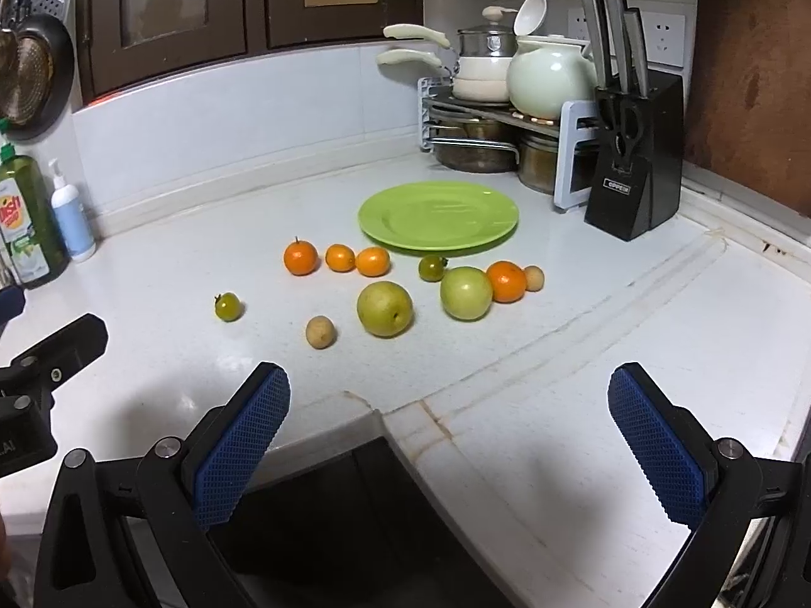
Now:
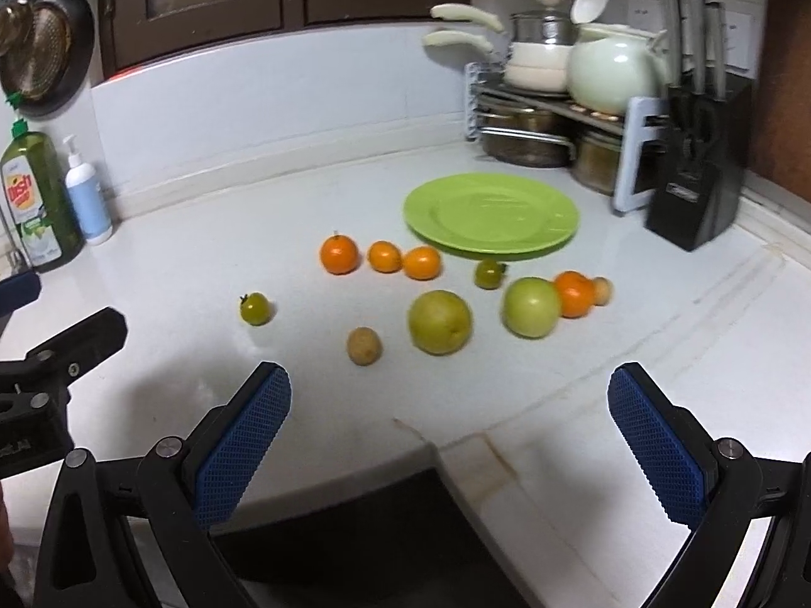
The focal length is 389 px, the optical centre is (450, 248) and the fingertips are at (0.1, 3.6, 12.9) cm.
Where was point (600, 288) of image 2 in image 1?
[531, 275]
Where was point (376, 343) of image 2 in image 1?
[331, 329]
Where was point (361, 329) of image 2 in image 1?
[317, 317]
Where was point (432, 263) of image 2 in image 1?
[381, 261]
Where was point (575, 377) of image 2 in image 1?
[506, 353]
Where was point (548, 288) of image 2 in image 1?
[479, 275]
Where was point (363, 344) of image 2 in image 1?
[318, 330]
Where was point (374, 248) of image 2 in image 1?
[330, 251]
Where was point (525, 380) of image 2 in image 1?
[460, 356]
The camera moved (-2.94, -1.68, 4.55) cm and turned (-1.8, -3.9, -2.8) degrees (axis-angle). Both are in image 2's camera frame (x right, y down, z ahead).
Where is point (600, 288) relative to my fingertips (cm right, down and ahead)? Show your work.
Match in image 1: (531, 275)
Lens distortion: too large to triangulate
Estimated depth ≈ 33.5 cm
Right of the camera ≈ 13.7 cm
Down from the camera ≈ 3.7 cm
Offset = (right, down, depth) − fingertips = (13.7, 3.7, 33.5) − (0.1, 3.6, 12.9) = (13.6, 0.1, 20.6) cm
Between the fingers? no
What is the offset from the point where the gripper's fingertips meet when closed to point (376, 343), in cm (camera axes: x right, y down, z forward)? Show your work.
Match in image 1: (331, 329)
Lens distortion: small
Without the rotation = (331, 329) rotated by (1.8, 3.9, 2.8) degrees = (357, 310)
Disparity in y = 310 − 343 = -33 px
Pixels from centre = 310 − 248 = 62 px
Depth = (focal length × move down − pixels from centre × move ahead) ÷ disparity = (389 × (-1.68) − 62 × 4.55) ÷ (-33) = (-653.52 − 282.1) ÷ (-33) = -935.62 ÷ (-33) = 28.4 cm
Right of the camera ≈ -5.5 cm
Down from the camera ≈ 7.2 cm
Offset = (right, down, depth) − fingertips = (-5.5, 7.2, 28.4) − (0.1, 3.6, 12.9) = (-5.6, 3.6, 15.5) cm
Between the fingers? no
